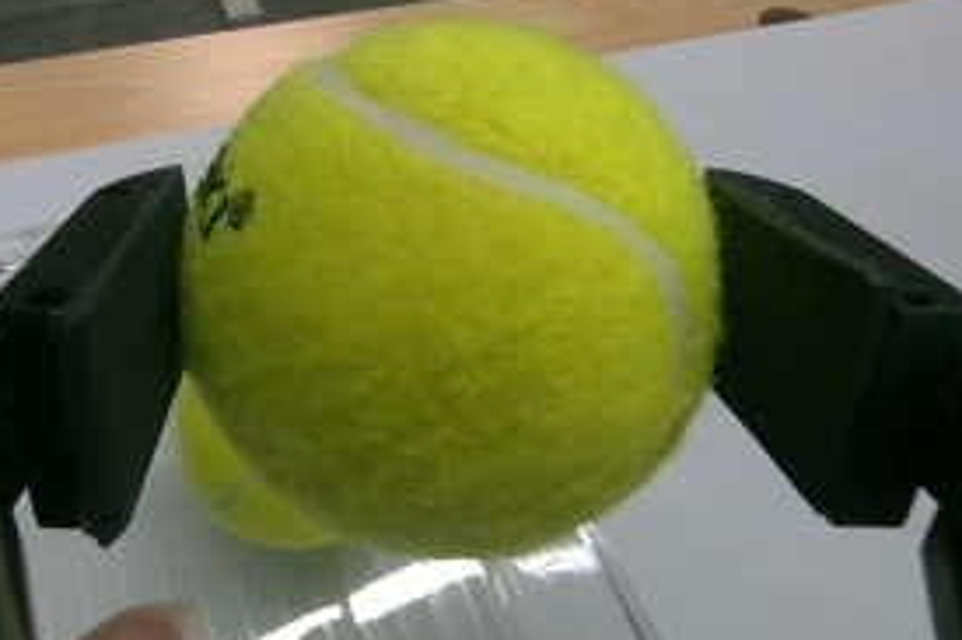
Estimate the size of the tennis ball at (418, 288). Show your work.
Real size ≈ 6.6 cm
Edges: (183, 288), (718, 288)
Size in the image = 718 - 183 = 535 px
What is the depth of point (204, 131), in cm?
34.2
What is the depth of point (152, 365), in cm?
9.3
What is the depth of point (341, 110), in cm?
8.7
